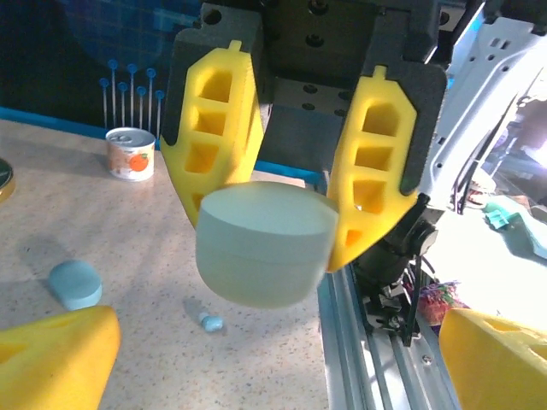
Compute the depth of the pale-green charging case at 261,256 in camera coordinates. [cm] 8.2 cm
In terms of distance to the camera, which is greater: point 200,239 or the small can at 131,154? the small can at 131,154
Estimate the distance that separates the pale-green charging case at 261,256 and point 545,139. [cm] 138.7 cm
